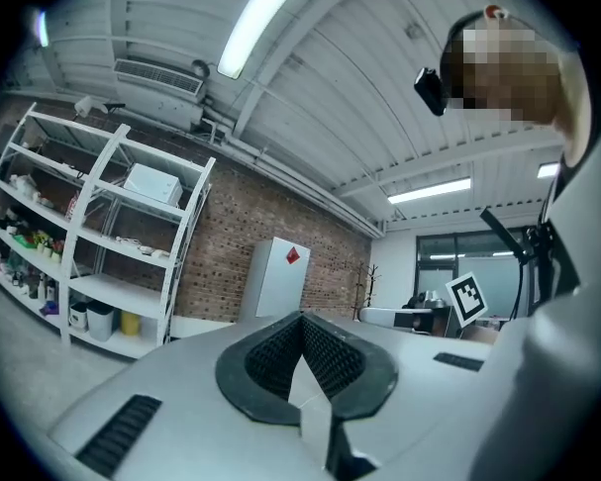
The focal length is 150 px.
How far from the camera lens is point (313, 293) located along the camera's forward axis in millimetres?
2589

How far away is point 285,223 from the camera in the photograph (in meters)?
2.348

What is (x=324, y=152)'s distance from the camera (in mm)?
1978

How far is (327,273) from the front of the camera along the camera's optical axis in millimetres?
2826

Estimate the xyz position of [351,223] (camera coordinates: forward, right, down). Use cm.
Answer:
(326.4, 116.1, -39.1)

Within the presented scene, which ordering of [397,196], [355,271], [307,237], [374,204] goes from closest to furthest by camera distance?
1. [397,196]
2. [307,237]
3. [374,204]
4. [355,271]

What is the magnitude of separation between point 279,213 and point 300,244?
0.629 metres

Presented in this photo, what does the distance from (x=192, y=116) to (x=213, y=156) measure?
61.1 centimetres

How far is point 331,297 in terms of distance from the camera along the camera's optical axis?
9.334ft

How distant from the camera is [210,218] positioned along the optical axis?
1696mm

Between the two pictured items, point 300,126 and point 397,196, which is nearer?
point 300,126

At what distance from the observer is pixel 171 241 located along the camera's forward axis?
1409mm

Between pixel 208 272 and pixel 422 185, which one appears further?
pixel 422 185

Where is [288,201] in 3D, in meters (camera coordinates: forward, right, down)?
(2.412, -0.195, -0.647)

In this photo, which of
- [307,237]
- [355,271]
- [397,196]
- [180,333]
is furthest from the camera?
[355,271]

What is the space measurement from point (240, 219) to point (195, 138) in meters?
1.240

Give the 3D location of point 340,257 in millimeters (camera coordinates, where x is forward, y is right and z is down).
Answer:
(3087, 836, 366)

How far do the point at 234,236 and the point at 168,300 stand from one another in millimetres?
1089

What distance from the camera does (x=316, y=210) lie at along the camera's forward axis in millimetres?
2763

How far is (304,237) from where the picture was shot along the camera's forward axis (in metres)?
2.554

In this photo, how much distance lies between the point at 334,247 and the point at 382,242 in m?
1.647

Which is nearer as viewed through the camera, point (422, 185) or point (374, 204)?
point (422, 185)

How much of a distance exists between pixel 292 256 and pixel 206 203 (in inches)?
50.19
